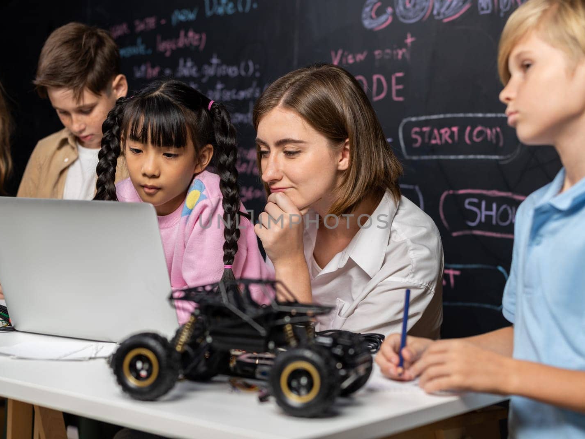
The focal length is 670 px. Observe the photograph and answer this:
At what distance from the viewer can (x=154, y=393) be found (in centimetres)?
84

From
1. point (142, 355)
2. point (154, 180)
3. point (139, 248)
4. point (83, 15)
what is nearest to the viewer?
point (142, 355)

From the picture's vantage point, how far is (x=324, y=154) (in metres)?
1.54

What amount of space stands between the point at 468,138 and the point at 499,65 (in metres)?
1.34

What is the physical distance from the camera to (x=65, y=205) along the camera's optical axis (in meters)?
1.08

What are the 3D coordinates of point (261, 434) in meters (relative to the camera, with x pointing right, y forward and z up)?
(-0.03, 0.72, -0.23)

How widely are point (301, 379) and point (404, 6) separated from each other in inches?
79.6

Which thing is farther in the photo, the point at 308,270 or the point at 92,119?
the point at 92,119

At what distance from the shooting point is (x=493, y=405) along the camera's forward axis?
118 cm

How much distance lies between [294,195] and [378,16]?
1.32 metres

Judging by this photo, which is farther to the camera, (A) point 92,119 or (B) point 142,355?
(A) point 92,119

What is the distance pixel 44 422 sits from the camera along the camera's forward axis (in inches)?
56.0

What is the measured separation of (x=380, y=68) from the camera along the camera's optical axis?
8.50 ft

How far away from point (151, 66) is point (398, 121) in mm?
1567

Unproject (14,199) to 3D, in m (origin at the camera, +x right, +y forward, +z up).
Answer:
(-0.47, 1.13, 0.03)

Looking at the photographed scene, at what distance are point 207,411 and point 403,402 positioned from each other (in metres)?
0.25

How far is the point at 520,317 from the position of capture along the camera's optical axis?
1.01m

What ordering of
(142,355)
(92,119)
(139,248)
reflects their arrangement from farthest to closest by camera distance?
(92,119)
(139,248)
(142,355)

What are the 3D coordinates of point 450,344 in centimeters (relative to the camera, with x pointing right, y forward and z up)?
(21, 87, -16)

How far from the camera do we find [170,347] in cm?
85

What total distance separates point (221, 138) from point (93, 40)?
96 centimetres

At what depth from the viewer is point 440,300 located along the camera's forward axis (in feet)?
5.46

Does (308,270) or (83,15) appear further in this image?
(83,15)
